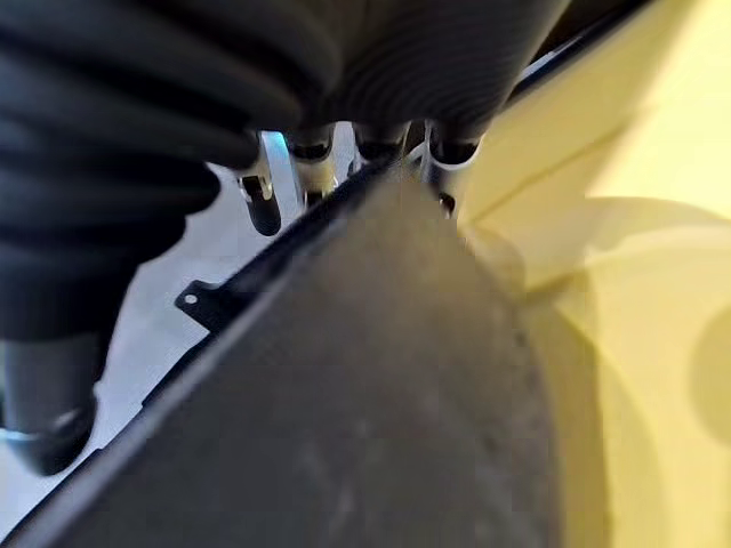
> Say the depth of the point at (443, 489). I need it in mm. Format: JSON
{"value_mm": 67}
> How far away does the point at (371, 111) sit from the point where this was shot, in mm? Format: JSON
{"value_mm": 80}
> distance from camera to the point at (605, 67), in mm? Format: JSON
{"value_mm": 219}
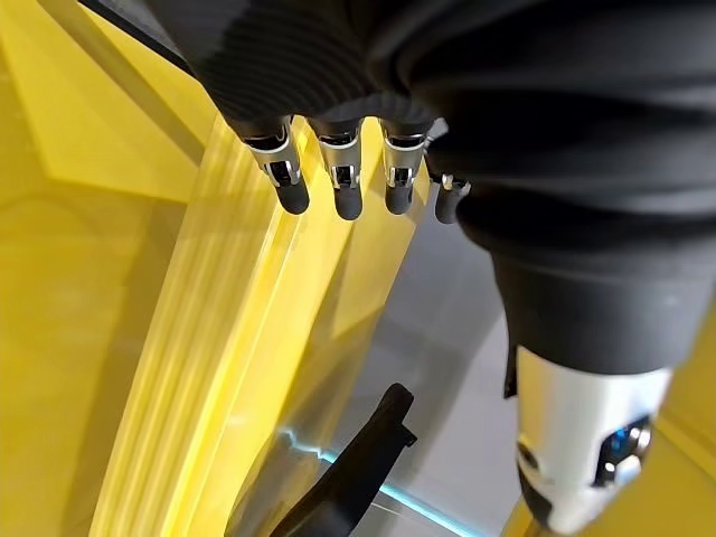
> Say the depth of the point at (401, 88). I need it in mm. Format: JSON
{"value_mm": 65}
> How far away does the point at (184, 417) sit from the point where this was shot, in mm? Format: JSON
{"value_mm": 196}
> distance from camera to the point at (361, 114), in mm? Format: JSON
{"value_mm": 97}
